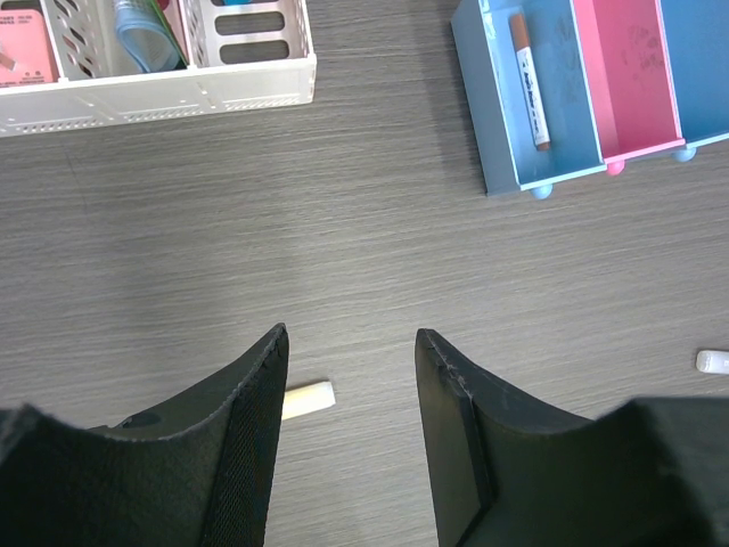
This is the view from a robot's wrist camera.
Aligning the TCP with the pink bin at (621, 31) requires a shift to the right.
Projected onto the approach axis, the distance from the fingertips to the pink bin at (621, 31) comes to 337 mm.
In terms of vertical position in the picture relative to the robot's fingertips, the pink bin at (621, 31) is further up.
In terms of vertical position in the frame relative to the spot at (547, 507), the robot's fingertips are further up.
